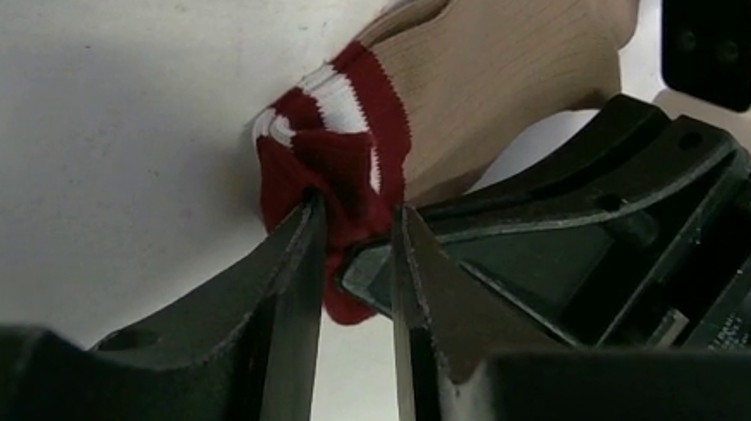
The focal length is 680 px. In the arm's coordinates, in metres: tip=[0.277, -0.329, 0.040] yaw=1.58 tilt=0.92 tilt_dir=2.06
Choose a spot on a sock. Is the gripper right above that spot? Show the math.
Sock: pixel (514, 42)
Going straight down, the gripper lands at: (322, 197)
Offset right in the picture ≈ 0.095 m
Offset up in the picture ≈ 0.010 m
Picture right, in the arm's axes = (cos(yaw), sin(yaw)) = (cos(1.58), sin(1.58)) = (-0.009, 1.000)
Picture up, in the arm's axes = (-sin(yaw), cos(yaw)) = (-1.000, -0.009)
Move = offset right · picture right + offset up · picture up = 0.095 · (-0.009, 1.000) + 0.010 · (-1.000, -0.009) = (-0.011, 0.095) m
Target = tip + move = (0.277, -0.329) + (-0.011, 0.095) = (0.266, -0.234) m
Distance to move = √((-0.011)² + 0.095²) = 0.096 m
Lined up (within 0.02 m)? 0.096 ≥ 0.02, so no
